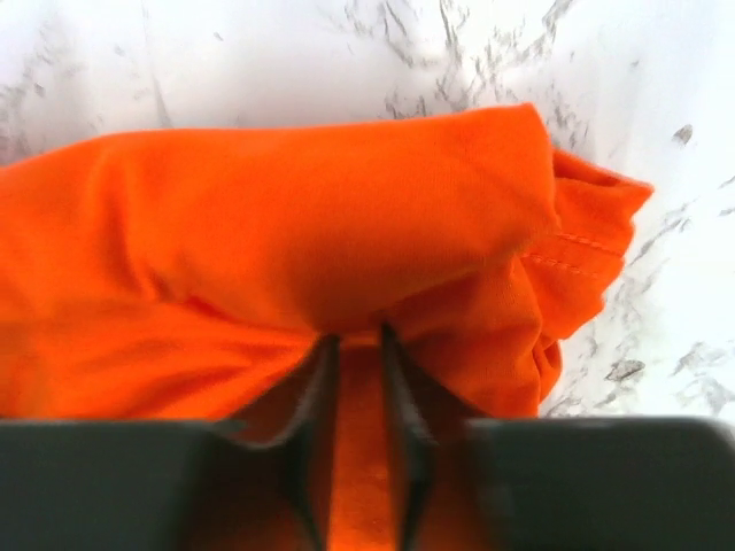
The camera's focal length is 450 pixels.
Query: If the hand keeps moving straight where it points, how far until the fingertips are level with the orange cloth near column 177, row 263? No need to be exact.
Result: Estimated 1 centimetre.
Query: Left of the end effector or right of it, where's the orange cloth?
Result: Easy: left.
